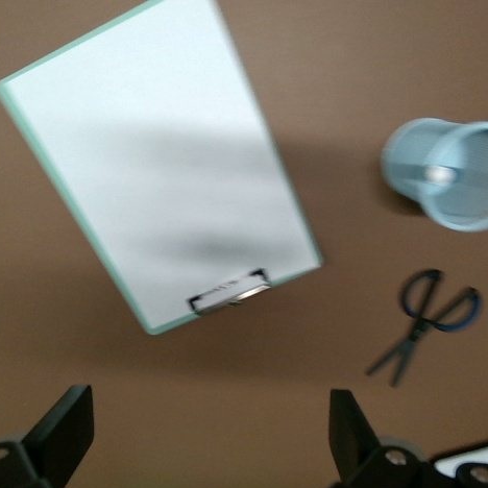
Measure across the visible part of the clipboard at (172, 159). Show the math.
Actual span ≈ 22.6 cm
Opposite edges: (66, 204), (263, 121)
Apparent span = √((263 − 66)² + (204 − 121)²) = 214 px
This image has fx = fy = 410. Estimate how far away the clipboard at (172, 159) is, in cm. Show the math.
Distance = focal length × actual span ÷ apparent span = 410 × 22.6 ÷ 214 = 43.3 cm
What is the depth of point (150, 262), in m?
0.454
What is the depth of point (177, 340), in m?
0.493
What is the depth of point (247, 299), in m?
0.475
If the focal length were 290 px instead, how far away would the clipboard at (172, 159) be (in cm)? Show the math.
Distance = focal length × actual span ÷ apparent span = 290 × 22.6 ÷ 214 = 30.6 cm
